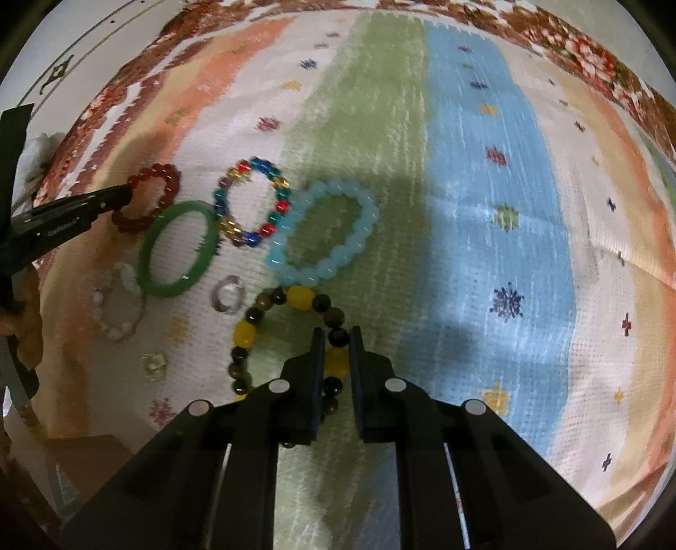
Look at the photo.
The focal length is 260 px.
- Which is nearer to the camera, would you say: the spot at 494,266 or the spot at 487,411?
- The spot at 487,411 is nearer.
- Compute the depth of the spot at 257,121 in camera coordinates. In centimeters, please. Roughly is fine.
- Looks like 19 cm.
- From the camera, how far is the spot at 310,273? In centimeters, please. Roughly is fine.
- 14 cm or so.
- Give me the range from the camera to the spot at 366,189. In centimeters, please. Roughly is fine.
- I'd say 16 cm.
- The spot at 546,263 — depth? In centimeters, please. Roughly is fine.
- Roughly 13 cm.
